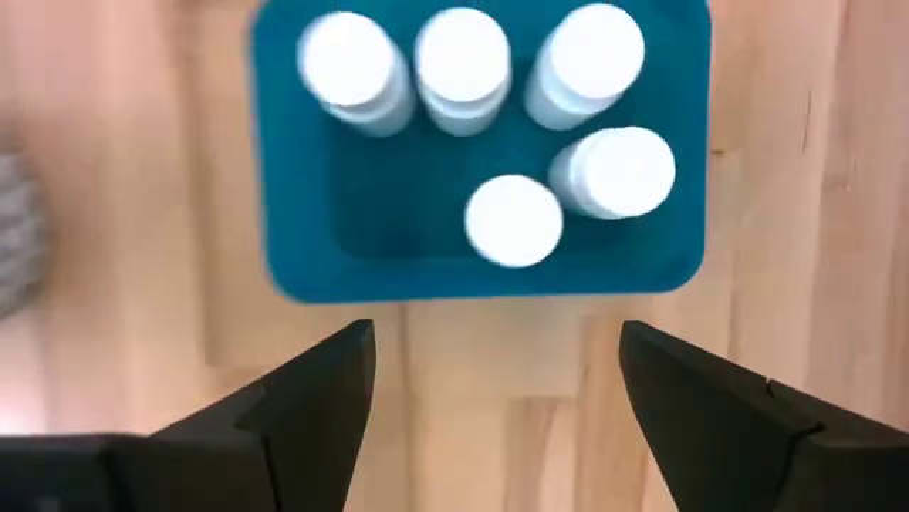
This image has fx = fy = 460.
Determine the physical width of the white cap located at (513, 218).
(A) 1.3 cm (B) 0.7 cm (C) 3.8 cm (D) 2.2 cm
(C) 3.8 cm
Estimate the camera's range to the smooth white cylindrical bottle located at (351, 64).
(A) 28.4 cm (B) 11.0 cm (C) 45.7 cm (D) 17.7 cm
(D) 17.7 cm
